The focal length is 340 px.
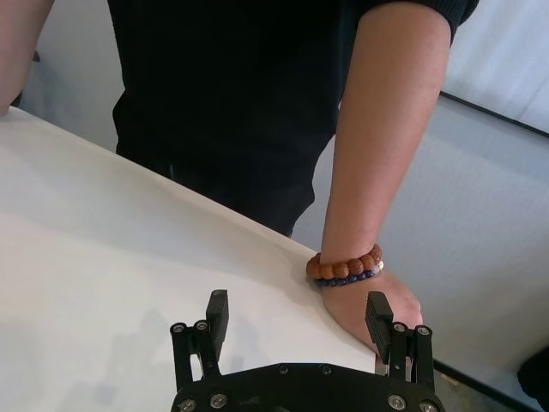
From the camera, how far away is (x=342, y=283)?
30.3 cm

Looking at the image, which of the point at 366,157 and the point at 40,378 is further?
the point at 366,157

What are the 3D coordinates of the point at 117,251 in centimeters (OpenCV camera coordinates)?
(-13.8, 3.8, 29.5)

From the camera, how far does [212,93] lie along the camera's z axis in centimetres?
40.0

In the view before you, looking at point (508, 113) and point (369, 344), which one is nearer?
point (369, 344)

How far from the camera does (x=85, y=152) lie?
429mm

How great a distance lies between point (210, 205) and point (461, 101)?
38.04 inches

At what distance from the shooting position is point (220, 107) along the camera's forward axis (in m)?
0.41

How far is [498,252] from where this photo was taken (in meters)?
1.19

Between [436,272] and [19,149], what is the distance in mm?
1324

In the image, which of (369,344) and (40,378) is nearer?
(40,378)

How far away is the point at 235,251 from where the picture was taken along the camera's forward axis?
35.3 centimetres

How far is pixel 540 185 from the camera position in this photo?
1077 mm

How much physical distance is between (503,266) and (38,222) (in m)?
1.38

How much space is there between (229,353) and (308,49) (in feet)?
0.99

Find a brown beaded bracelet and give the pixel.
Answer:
(346, 266)

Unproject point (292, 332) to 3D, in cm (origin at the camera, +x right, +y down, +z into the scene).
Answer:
(1.5, 10.3, 28.0)

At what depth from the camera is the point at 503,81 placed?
3.267ft
